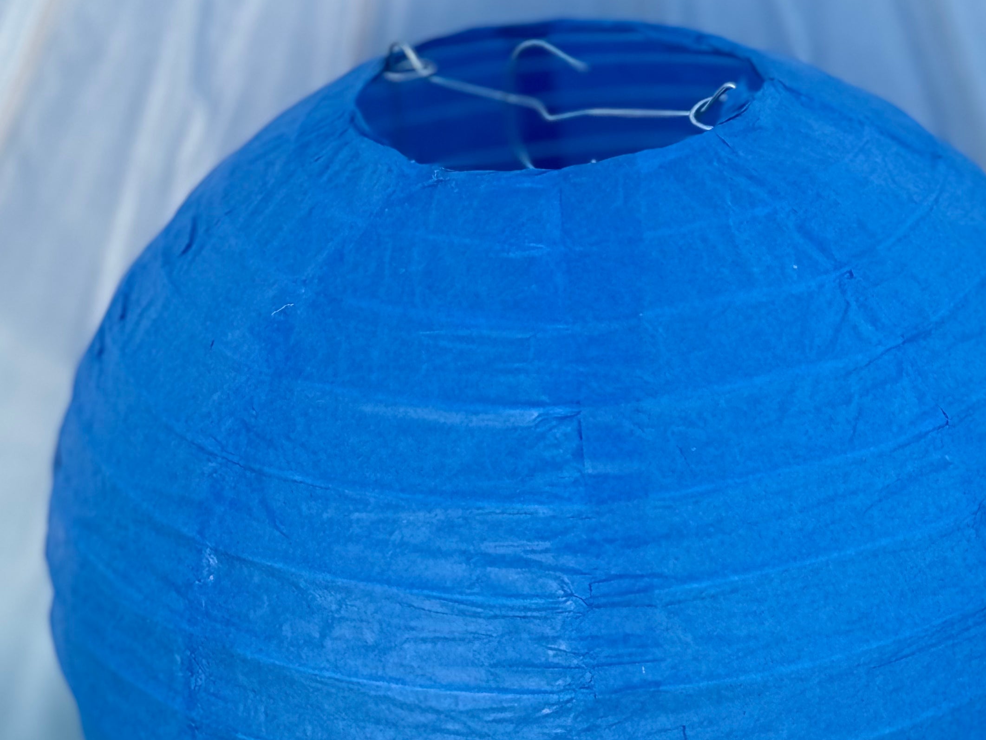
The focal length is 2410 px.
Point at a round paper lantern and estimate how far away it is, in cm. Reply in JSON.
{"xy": [590, 549], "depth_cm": 60.6}
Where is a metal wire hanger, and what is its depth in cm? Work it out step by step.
Position in the image: (429, 72)
Endpoints: (384, 70), (713, 124)
Size in pixels = √((713 - 384)² + (124 - 70)²) = 333 px
Real size ≈ 10.2 cm
Distance = focal length × real size / size in pixels = 2410 × 10.2 / 333 = 73.8 cm
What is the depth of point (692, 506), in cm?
60.9
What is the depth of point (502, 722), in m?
0.614
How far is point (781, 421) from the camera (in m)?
0.618
